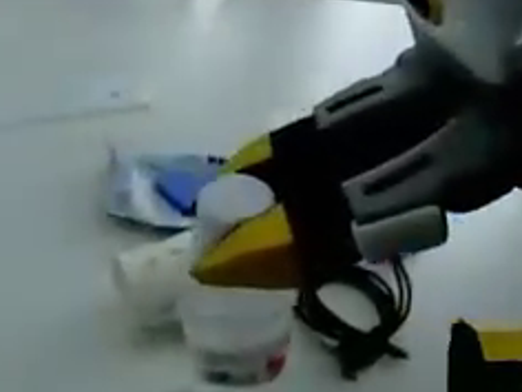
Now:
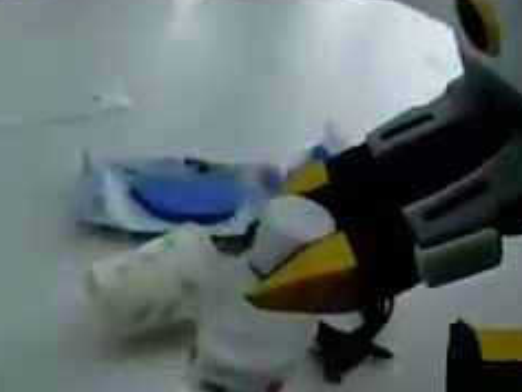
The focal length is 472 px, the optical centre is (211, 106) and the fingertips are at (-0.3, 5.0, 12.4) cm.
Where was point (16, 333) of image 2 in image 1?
[39, 324]
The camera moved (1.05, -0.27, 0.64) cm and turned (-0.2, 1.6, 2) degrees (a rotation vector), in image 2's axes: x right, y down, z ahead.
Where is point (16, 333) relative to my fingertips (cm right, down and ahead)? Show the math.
Same point in image 1: (39, 324)
Lens distortion: too large to triangulate
Depth ≈ 29.5 cm
Right of the camera ≈ -14.2 cm
Down from the camera ≈ 16.6 cm
Offset = (right, down, depth) − fingertips = (-14.2, 16.6, 29.5) − (-0.3, 5.0, 12.4) = (-13.9, 11.6, 17.1) cm
Between the fingers? no
